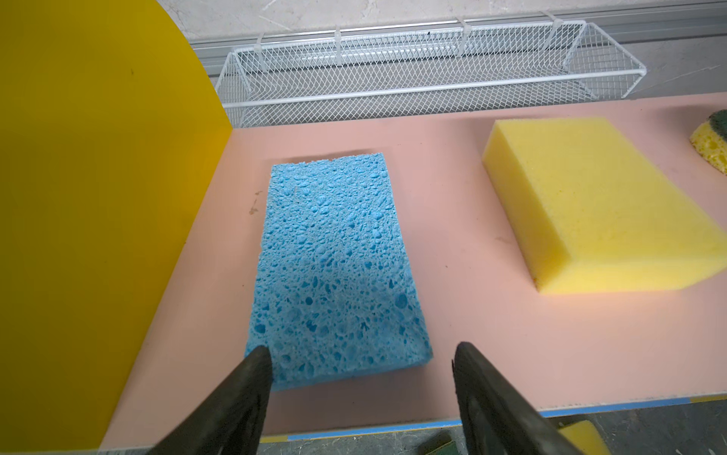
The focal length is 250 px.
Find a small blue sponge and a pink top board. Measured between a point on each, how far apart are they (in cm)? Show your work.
Small blue sponge: at (337, 318), depth ≈ 10.7 cm
Pink top board: at (596, 348), depth ≈ 11.0 cm
Offset in the image plane ≈ 11.3 cm
Depth offset = 11.0 − 10.7 = 0.3 cm
Total distance = √(offset in the image plane² + depth offset²) = √(11.3² + 0.3²) = 11.3 cm
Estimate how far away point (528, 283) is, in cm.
12.8
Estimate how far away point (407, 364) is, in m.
0.098
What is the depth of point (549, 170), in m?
0.134
